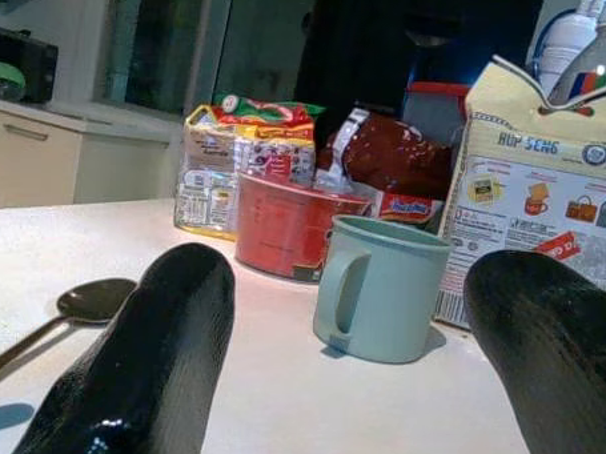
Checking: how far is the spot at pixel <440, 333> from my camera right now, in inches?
16.9

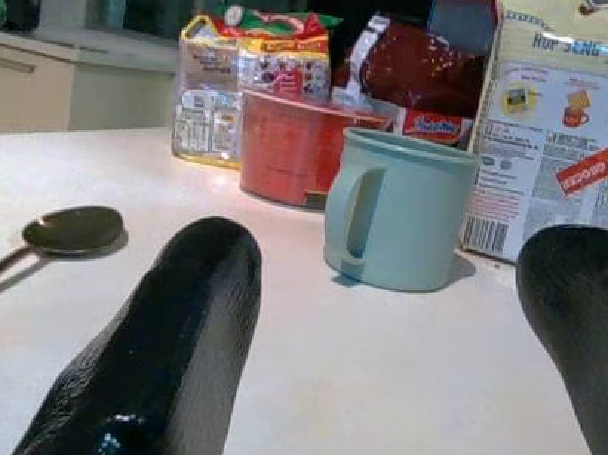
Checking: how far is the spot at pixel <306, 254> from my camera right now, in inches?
14.8

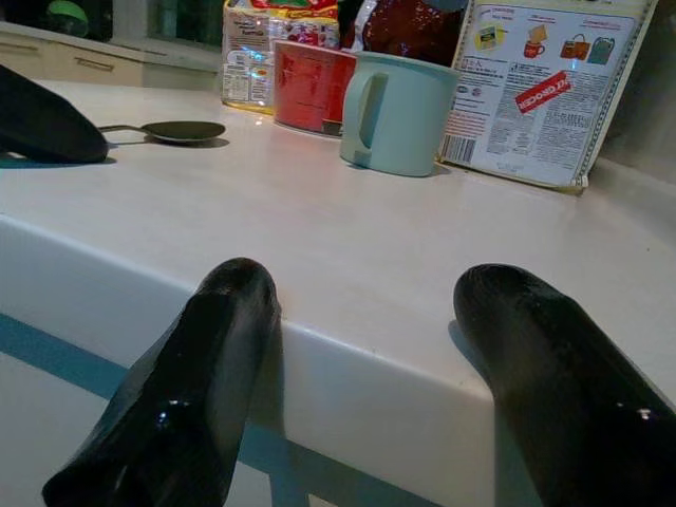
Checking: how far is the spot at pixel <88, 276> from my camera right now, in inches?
4.6

